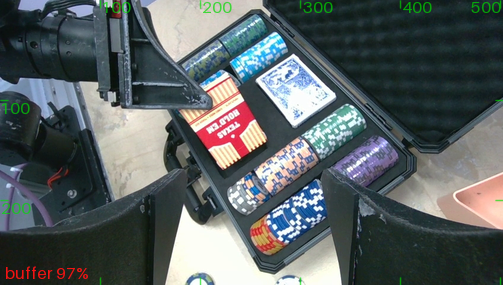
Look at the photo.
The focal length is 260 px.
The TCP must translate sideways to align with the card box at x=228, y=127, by 3 cm to the left.
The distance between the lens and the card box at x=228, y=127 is 29 cm.
